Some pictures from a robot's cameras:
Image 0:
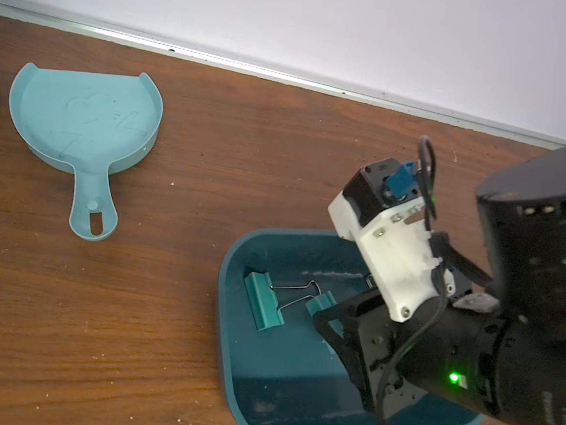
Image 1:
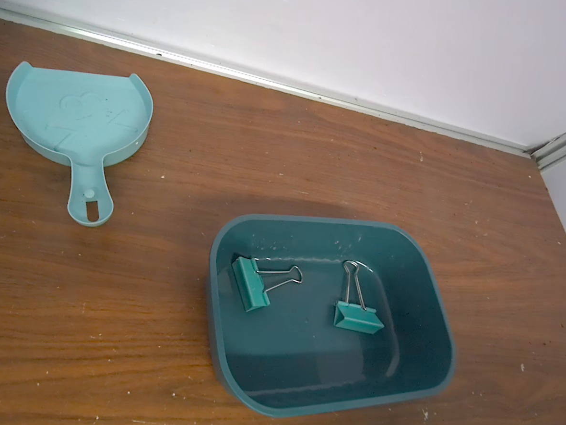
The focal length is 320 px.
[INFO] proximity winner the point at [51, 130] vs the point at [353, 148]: point at [51, 130]
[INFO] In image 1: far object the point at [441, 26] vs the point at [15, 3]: point at [441, 26]
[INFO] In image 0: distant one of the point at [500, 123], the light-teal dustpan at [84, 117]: point at [500, 123]
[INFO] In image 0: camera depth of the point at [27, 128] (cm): 28.4
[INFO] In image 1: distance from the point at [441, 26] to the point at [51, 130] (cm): 50.3
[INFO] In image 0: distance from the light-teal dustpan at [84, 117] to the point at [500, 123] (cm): 64.5
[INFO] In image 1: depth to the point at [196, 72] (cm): 45.2
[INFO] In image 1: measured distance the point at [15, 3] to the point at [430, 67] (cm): 56.3
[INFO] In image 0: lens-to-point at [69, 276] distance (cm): 25.5
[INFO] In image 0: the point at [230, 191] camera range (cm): 36.6
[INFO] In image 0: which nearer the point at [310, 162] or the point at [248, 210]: point at [248, 210]
